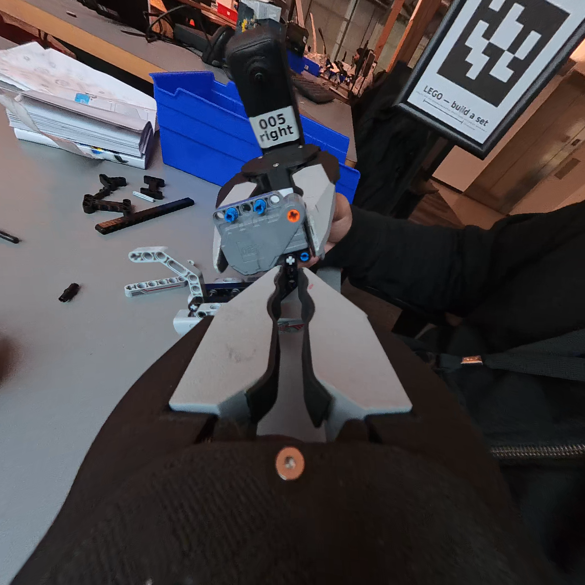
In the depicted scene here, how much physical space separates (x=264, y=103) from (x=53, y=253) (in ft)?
0.70

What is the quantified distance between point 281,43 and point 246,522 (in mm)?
253

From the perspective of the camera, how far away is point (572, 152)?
3895mm

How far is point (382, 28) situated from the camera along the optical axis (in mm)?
4634

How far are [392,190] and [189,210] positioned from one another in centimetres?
93.6

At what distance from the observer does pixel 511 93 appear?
0.51 m

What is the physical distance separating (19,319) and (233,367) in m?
0.18

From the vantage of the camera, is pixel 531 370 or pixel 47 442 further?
pixel 531 370

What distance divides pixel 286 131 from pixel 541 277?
0.935 feet

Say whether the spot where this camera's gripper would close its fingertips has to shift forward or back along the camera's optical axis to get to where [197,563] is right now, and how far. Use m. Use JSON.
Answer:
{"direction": "back", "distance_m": 0.114}

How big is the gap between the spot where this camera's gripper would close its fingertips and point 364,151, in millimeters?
1090

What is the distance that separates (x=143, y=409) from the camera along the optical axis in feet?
0.21

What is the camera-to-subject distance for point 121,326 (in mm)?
181

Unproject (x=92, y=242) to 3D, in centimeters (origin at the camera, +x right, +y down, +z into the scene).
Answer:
(-18.1, -4.5, 22.2)

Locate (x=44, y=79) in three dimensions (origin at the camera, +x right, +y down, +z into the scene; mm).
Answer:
(-386, -332, 382)

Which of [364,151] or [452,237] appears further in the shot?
[364,151]

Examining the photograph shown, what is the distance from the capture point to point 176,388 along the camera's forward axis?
0.225 feet

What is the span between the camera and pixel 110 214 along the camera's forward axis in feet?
0.84

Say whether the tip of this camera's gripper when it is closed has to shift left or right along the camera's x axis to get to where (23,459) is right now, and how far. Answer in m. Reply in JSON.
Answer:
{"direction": "left", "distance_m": 0.132}

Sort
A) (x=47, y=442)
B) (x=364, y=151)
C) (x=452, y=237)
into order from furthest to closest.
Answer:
(x=364, y=151) → (x=452, y=237) → (x=47, y=442)

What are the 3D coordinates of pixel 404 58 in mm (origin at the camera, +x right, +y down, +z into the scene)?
(1253, -2624, 2747)

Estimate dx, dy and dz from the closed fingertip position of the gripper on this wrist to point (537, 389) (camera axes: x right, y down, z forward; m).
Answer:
(0.194, 0.092, 0.042)

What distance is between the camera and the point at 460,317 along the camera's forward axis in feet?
1.24

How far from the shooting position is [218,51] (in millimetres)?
647

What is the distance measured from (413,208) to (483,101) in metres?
0.52

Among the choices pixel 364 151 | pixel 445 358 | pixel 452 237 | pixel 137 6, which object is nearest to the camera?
pixel 445 358

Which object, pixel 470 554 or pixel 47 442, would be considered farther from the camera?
pixel 47 442
